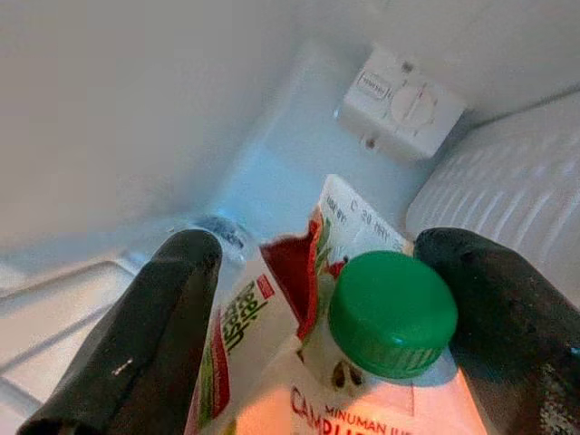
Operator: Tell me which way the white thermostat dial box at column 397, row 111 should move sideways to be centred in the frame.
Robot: Left
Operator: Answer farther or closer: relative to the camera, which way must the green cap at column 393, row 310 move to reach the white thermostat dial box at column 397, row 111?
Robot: Farther
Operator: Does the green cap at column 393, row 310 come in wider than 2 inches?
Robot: No
